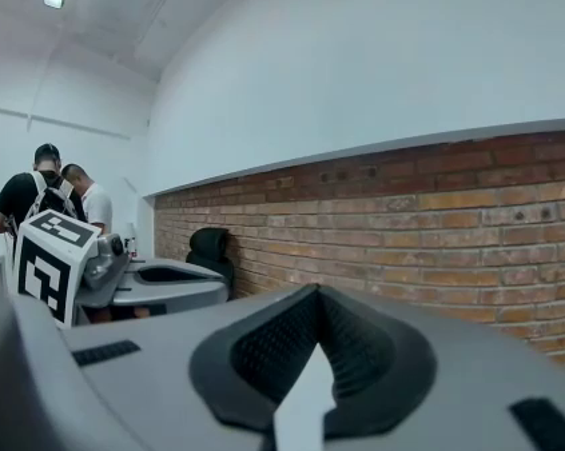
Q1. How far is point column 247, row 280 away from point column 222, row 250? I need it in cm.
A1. Approximately 22.6 cm.

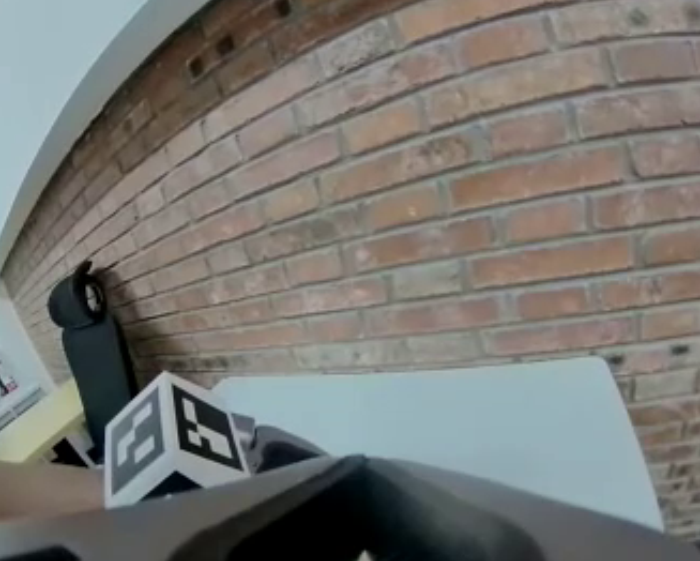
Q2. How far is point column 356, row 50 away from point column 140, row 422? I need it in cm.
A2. Approximately 47.5 cm.

